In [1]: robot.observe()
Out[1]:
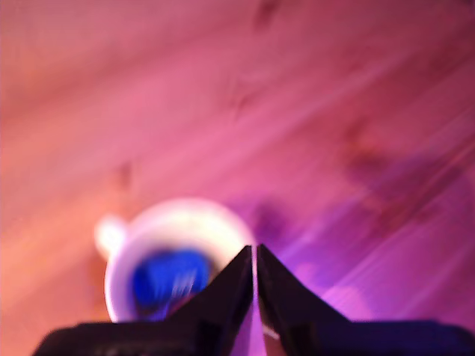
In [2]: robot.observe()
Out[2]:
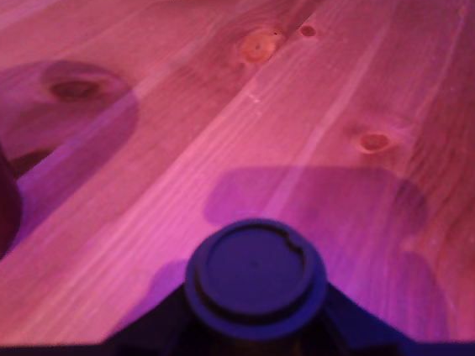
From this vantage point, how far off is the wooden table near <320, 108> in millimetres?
I'd say 202 mm.
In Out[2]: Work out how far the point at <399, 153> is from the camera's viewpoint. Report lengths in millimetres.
About 186 mm from the camera.
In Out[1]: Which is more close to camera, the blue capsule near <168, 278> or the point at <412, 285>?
Looks like the blue capsule near <168, 278>.
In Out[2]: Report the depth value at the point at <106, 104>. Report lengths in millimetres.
Maybe 189 mm.
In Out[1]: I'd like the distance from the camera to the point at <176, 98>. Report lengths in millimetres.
Somewhere near 348 mm.
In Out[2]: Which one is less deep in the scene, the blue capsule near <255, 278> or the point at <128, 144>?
That's the blue capsule near <255, 278>.
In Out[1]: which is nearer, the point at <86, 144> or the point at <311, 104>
It looks like the point at <86, 144> is nearer.
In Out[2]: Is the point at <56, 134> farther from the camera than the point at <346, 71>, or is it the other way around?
That would be the point at <346, 71>.
